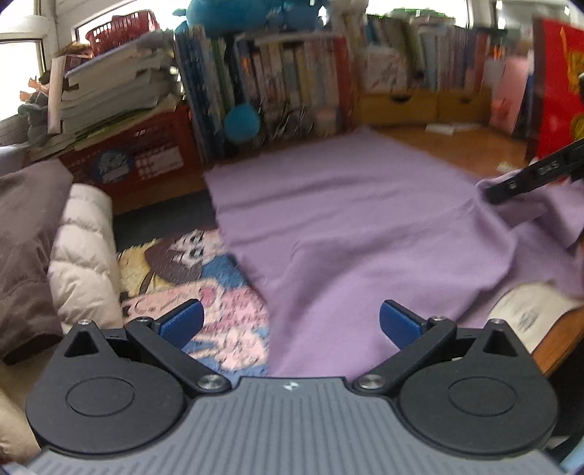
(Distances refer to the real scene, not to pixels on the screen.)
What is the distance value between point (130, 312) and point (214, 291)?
0.291 feet

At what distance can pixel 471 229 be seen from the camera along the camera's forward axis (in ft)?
0.804

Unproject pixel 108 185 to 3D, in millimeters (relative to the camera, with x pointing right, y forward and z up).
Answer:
(-388, 472, 111)

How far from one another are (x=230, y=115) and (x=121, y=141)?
228mm

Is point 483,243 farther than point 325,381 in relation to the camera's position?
Yes

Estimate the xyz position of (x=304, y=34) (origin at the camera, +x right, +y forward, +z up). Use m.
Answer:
(0.026, 0.468, 0.435)

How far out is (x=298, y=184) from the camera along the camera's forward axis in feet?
1.213

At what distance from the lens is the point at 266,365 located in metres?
0.171

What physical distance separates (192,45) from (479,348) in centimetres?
57.8

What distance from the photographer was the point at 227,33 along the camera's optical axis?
43.3 centimetres

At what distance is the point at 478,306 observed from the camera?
7.01 inches

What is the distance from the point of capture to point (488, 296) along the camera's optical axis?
0.181 m

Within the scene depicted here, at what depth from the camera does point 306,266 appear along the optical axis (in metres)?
0.229

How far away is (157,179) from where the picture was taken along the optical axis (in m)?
0.502

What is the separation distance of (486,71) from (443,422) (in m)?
0.937

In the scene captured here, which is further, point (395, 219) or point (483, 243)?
point (395, 219)

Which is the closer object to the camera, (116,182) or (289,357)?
(289,357)

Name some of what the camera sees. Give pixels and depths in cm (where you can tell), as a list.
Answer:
- cartoon-print mat (190, 285): 24.5 cm
- cream puffer jacket (84, 255): 19.1 cm
- grey cushion (26, 238)
- red crate (145, 154): 47.1 cm
- lilac knit garment (358, 227): 28.1 cm
